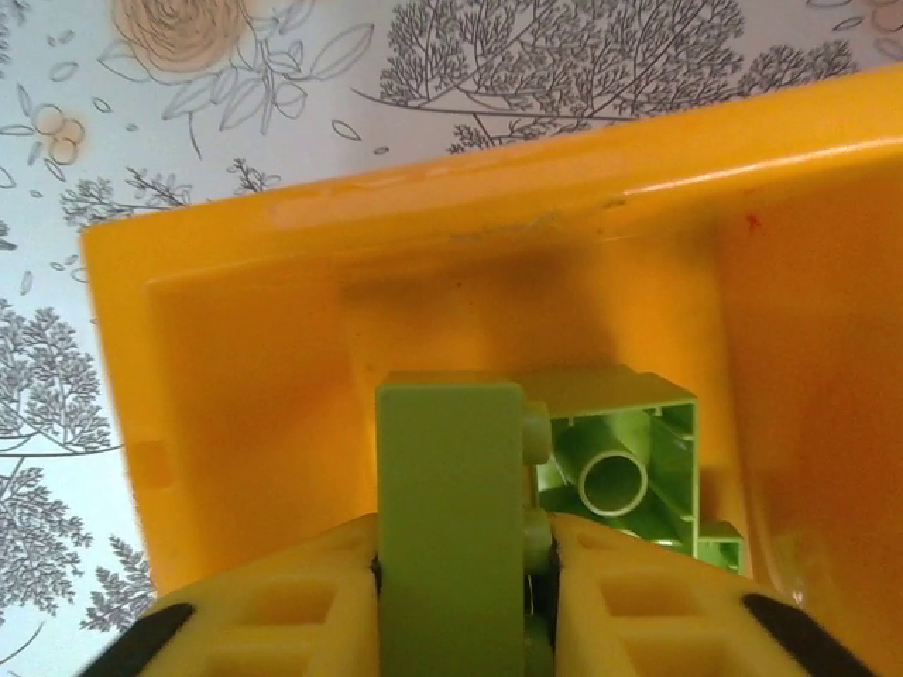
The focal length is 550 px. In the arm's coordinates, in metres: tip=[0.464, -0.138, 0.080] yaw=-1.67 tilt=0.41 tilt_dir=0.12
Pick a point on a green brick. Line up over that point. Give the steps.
Green brick: pixel (449, 480)
Where the gripper would land: (466, 540)
Gap right in the image ≈ 0.000 m
Gap up in the image ≈ 0.018 m
Image right, in the arm's axes = (cos(yaw), sin(yaw)) = (cos(-1.67), sin(-1.67)) = (-0.099, -0.995)
Image up, in the arm's axes = (-sin(yaw), cos(yaw)) = (0.995, -0.099)
Move = gap right × image right + gap up × image up = 0.000 × (-0.099, -0.995) + 0.018 × (0.995, -0.099) = (0.018, -0.002) m
Goal = tip + move = (0.464, -0.138) + (0.018, -0.002) = (0.482, -0.140) m
Distance to move = √(0.018² + (-0.002)²) = 0.018 m
Lined up before moving (within 0.02 m)? 0.018 < 0.02, so yes
